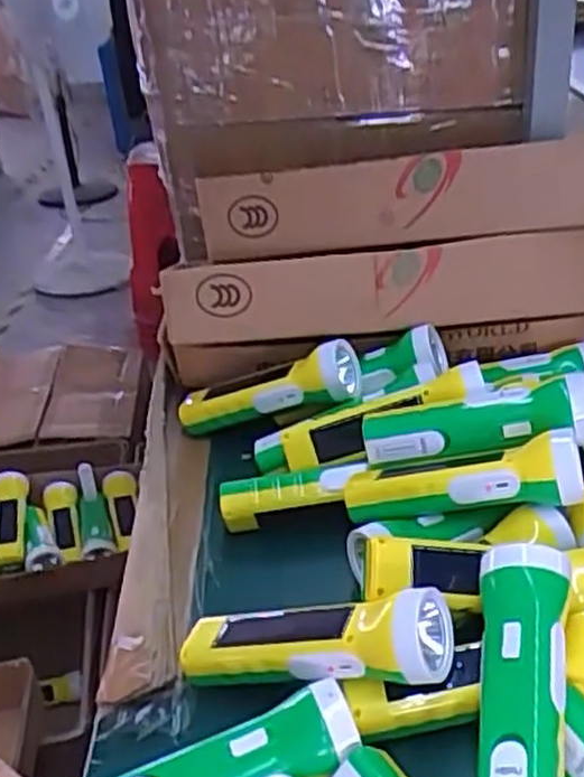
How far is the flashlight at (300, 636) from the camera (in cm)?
48.7
